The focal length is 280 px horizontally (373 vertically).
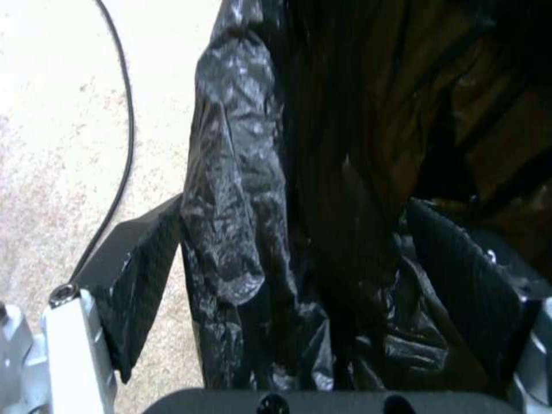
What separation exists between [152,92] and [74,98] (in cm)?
12.4

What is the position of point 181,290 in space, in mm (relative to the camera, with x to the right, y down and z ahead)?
(-117, 78, 345)

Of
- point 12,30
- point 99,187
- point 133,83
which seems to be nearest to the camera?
point 99,187

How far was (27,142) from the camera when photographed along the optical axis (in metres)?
0.416

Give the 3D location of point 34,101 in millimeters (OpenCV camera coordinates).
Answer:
(-379, -124, 435)

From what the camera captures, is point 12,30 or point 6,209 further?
point 12,30

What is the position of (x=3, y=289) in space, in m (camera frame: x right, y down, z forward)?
(-0.355, 0.081, 0.363)

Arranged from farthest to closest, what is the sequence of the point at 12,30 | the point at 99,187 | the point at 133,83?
1. the point at 12,30
2. the point at 133,83
3. the point at 99,187

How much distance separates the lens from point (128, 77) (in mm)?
431

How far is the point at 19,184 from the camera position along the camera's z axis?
1.308 feet

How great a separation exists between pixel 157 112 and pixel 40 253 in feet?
0.688

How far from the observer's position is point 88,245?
0.365m

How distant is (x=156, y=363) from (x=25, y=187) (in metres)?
0.276

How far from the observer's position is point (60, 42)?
464mm

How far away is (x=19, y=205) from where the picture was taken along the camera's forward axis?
0.390 m

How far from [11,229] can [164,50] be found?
288 millimetres

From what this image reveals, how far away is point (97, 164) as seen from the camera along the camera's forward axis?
395 mm

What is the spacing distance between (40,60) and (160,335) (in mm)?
406

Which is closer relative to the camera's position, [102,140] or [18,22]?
[102,140]

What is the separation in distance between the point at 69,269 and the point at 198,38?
311 mm

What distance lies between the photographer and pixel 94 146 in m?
0.403

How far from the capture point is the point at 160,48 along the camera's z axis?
44.5cm

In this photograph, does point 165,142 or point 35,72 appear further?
point 35,72
